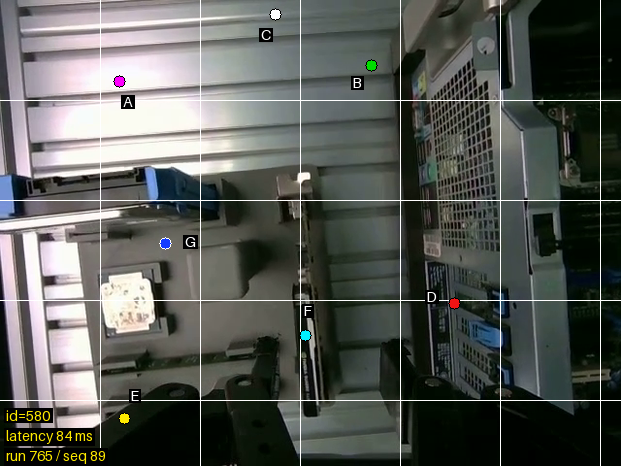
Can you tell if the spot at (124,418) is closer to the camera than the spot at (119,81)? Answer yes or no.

Yes.

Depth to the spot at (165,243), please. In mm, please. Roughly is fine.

Roughly 334 mm.

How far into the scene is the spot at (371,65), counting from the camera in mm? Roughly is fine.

Roughly 338 mm.

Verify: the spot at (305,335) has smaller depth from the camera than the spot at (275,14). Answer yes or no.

Yes.

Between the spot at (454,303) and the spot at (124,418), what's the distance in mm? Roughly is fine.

Roughly 287 mm.

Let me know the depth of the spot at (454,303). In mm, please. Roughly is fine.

Roughly 321 mm.

